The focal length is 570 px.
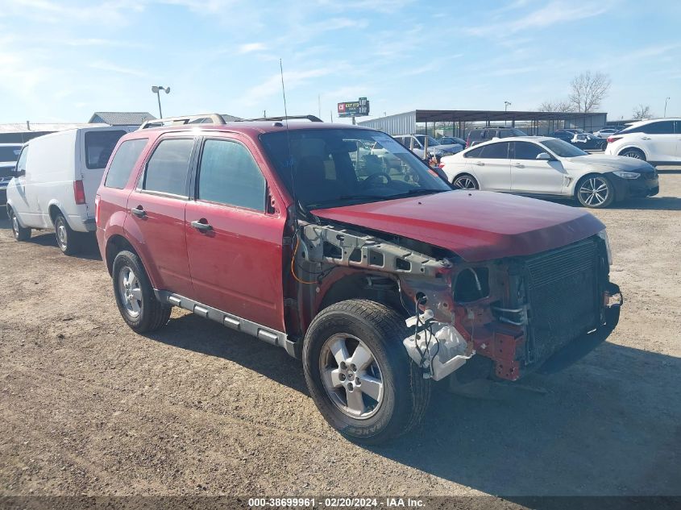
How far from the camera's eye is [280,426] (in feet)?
12.6

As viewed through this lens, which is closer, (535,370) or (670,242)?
(535,370)

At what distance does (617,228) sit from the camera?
995 cm

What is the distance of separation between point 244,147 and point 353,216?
1.21 m

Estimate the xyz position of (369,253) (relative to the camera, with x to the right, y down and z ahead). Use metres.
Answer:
(0.17, -0.01, 3.30)

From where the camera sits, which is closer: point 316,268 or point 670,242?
point 316,268

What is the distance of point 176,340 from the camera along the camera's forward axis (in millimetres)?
5590

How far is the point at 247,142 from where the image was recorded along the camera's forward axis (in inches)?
170

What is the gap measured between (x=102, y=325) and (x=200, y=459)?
3216 mm

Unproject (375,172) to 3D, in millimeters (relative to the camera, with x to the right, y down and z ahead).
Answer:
(289, -677, 4621)

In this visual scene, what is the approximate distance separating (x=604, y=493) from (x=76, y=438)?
326 cm

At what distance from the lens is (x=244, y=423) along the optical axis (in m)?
3.91

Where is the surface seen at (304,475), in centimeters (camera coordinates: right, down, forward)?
(-21, 127, 327)

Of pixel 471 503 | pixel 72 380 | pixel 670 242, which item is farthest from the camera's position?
pixel 670 242

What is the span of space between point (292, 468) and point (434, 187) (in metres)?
2.58

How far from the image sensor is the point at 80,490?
3225 millimetres

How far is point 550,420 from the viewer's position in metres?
3.80

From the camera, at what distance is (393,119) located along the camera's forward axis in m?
46.9

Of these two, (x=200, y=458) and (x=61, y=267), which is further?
(x=61, y=267)

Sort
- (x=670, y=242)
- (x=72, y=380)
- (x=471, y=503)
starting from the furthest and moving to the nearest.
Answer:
(x=670, y=242) > (x=72, y=380) > (x=471, y=503)

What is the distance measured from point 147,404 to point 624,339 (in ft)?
13.4

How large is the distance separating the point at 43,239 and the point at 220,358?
9378mm

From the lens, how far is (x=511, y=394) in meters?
3.40
